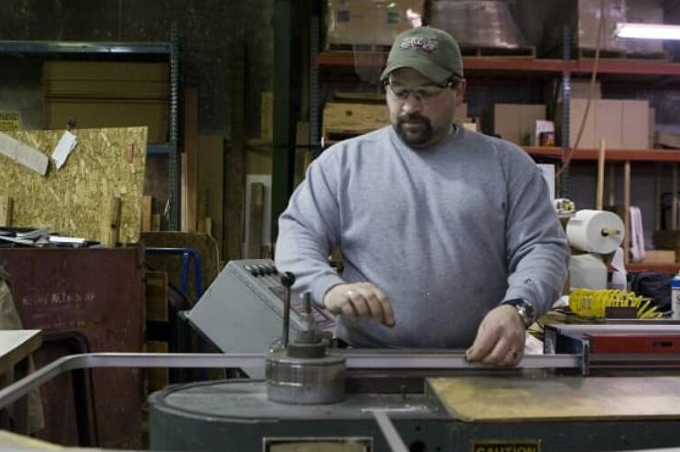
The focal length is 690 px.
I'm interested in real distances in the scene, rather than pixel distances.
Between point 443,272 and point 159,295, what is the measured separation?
2688 mm

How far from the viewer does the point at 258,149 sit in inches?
222

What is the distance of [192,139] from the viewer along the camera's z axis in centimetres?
545

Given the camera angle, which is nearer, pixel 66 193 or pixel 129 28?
pixel 66 193

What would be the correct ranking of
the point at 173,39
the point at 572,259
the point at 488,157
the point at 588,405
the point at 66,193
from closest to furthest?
1. the point at 588,405
2. the point at 488,157
3. the point at 572,259
4. the point at 66,193
5. the point at 173,39

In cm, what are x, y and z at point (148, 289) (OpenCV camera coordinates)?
(-114, 38, 402)

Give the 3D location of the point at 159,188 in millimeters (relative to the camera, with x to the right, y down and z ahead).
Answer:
(-1489, -314, 5596)

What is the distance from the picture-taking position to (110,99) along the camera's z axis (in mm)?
5252

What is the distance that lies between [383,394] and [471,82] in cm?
490

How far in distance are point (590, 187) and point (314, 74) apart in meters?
2.60

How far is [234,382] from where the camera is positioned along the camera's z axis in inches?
48.7

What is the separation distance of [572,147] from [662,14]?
127 cm

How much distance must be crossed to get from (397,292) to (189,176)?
13.1ft

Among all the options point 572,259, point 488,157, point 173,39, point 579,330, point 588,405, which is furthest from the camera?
point 173,39

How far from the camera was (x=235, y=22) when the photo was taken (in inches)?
223

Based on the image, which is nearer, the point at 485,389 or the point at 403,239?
the point at 485,389

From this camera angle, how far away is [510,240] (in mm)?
1757

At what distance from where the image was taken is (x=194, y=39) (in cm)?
564

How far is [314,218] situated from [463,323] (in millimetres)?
456

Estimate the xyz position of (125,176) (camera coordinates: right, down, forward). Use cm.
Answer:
(-130, -30, 410)

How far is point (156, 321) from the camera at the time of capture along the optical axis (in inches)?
159

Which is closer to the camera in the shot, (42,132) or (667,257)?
(42,132)

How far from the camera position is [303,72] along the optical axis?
5.60 meters
